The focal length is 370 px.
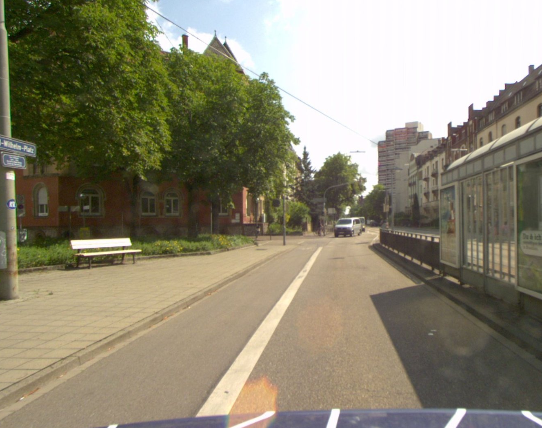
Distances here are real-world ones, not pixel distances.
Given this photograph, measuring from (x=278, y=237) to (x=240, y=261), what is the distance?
21.9 metres

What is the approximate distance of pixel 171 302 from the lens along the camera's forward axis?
800 centimetres

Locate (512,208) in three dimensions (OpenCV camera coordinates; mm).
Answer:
(3581, -85, 4965)

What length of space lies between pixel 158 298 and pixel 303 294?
3088 mm

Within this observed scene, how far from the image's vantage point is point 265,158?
2052 cm

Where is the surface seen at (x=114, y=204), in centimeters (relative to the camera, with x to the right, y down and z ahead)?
(-1256, -75, 3378)

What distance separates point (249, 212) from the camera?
41639mm

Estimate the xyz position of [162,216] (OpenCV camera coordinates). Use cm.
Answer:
(-942, 32, 3602)

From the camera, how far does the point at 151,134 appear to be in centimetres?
1645

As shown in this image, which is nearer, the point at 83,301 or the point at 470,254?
the point at 470,254

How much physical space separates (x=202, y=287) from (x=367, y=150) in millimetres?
30574

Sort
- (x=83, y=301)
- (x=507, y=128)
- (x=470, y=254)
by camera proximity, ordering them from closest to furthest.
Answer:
(x=470, y=254) → (x=83, y=301) → (x=507, y=128)

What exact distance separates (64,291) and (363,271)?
7848 mm

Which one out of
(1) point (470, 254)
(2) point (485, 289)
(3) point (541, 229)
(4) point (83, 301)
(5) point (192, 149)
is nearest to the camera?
(3) point (541, 229)

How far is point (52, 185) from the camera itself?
31.8 meters

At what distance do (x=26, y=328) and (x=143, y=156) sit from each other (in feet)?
29.6

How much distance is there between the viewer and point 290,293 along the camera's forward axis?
872 centimetres

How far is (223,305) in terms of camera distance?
26.0 ft

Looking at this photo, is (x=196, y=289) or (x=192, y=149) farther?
(x=192, y=149)

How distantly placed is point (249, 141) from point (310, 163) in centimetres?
3580

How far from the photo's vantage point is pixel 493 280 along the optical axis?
5628mm

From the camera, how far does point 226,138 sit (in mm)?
23151

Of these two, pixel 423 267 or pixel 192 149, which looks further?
pixel 192 149
